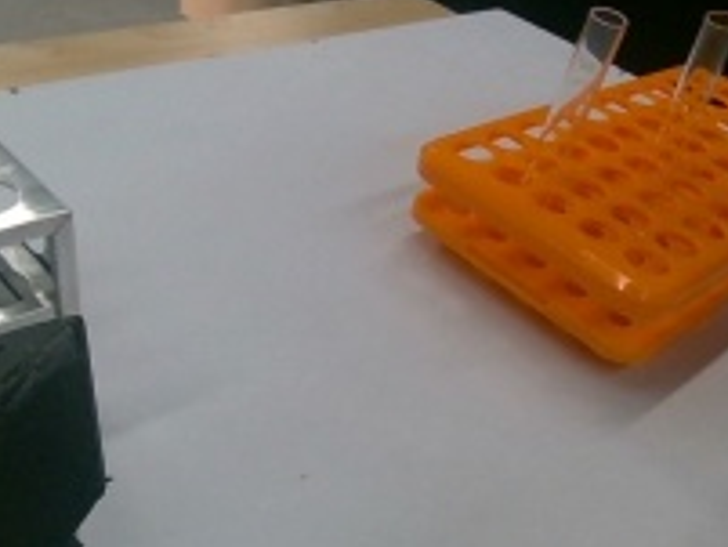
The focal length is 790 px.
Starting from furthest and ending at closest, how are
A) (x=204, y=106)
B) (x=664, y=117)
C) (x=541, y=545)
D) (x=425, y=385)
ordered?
1. (x=204, y=106)
2. (x=664, y=117)
3. (x=425, y=385)
4. (x=541, y=545)

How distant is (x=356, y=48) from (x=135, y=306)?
0.298 m

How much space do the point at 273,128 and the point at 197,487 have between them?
0.785ft

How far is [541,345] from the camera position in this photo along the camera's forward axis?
318 millimetres

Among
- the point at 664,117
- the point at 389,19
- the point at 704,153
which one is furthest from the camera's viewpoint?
the point at 389,19

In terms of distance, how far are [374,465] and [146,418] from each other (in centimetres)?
7.6

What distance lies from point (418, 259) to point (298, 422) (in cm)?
11.5

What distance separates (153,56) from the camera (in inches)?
20.88

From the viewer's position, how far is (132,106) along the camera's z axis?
0.429 meters

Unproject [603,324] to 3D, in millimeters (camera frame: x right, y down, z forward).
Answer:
(93, 20, 300)

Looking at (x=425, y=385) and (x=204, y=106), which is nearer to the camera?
(x=425, y=385)

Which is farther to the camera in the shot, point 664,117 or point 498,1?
point 498,1

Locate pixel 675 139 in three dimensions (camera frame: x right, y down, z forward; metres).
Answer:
(0.152, -0.065, 0.381)

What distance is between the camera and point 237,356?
288 millimetres

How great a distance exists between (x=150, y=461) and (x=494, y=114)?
328 mm

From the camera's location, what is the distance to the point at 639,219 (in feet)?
1.051

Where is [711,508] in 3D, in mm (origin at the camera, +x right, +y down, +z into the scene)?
(119, 81, 259)

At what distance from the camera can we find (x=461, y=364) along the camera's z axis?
301 millimetres

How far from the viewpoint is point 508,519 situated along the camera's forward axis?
0.245 m

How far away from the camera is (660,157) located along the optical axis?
0.368 metres

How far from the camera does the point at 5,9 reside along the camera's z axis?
7.052 ft

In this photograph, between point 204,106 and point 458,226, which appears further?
point 204,106

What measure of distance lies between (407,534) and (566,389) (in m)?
0.097
